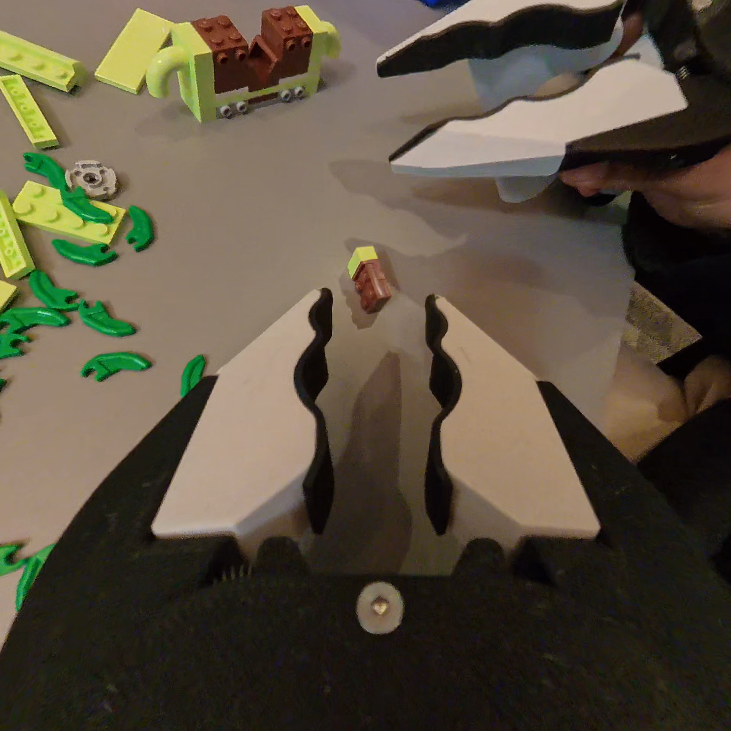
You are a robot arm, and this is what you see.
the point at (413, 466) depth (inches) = 6.3
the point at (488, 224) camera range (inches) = 8.2
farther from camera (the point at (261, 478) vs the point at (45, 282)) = point at (45, 282)
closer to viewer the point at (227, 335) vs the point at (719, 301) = point at (227, 335)
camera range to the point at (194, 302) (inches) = 6.0
